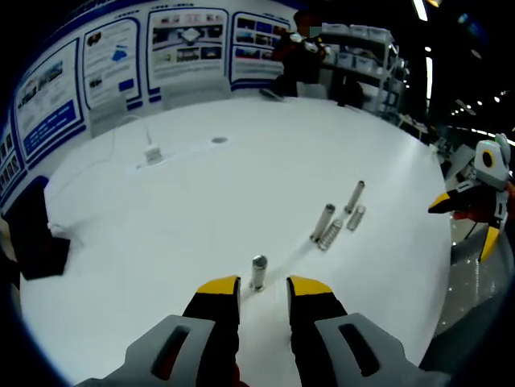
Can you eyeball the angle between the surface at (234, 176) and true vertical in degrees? 90
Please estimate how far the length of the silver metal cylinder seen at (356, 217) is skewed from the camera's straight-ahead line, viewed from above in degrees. 42
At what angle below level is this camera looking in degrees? 41
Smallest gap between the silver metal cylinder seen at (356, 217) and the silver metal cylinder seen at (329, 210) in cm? 5.2
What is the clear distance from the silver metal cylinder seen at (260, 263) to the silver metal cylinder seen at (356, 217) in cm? 14.5
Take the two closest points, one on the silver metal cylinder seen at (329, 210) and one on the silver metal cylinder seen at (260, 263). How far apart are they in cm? 8.5
